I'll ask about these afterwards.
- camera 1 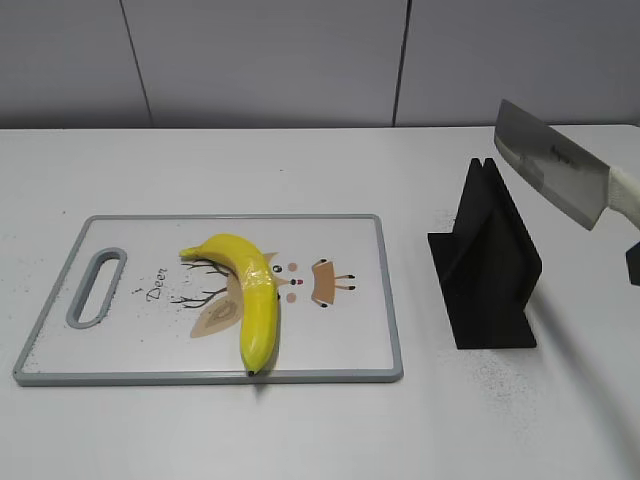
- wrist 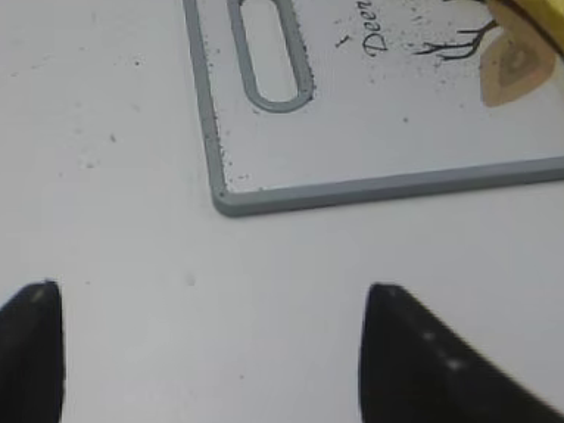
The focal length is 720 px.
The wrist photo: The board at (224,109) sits 29cm from the gripper's fingertips.
